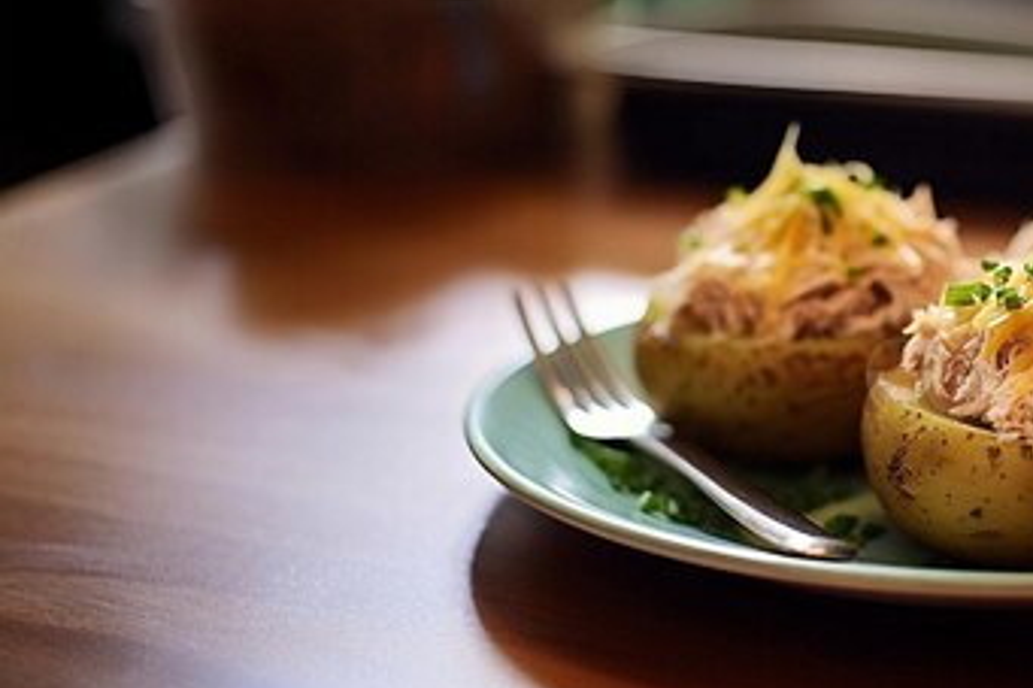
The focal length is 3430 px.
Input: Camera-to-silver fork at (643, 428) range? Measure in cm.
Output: about 79.9 centimetres
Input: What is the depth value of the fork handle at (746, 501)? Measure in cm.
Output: about 74.5 centimetres
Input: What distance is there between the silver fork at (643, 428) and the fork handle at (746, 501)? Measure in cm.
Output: about 6.2 centimetres
